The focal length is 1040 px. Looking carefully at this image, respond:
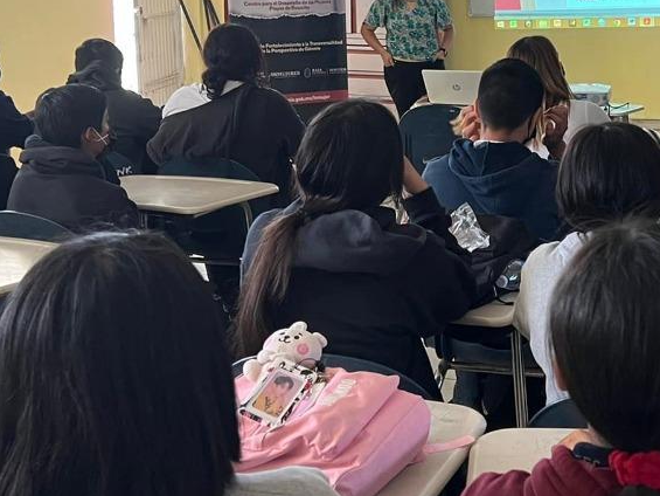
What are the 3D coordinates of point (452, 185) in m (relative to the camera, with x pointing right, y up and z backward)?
(0.30, 0.15, -2.56)

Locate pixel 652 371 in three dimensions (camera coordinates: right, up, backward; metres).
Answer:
(0.27, -0.11, -0.87)

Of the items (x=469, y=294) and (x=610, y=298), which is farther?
(x=469, y=294)

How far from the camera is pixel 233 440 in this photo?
3.19 ft

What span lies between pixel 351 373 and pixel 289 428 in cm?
13

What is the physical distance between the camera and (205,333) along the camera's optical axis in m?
0.95

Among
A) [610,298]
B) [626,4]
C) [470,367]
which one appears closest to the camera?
[610,298]

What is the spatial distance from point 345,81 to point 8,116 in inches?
137

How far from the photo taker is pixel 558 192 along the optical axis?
72.1 inches

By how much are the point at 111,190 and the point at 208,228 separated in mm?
585

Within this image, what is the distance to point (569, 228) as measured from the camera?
222 cm

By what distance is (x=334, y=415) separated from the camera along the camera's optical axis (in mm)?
1342

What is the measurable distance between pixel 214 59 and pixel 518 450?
2.54 meters

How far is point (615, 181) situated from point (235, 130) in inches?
84.5

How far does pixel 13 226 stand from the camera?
2.86 metres

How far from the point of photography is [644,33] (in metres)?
7.07

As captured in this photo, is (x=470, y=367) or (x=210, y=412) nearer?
(x=210, y=412)

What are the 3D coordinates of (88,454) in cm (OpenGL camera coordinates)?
(-19, -17, -91)

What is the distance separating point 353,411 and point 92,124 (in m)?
2.00

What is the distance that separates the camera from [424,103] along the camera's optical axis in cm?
434

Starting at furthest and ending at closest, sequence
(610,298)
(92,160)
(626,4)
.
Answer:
(626,4) > (92,160) > (610,298)

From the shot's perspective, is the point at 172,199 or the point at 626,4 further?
the point at 626,4

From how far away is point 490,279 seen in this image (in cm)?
210
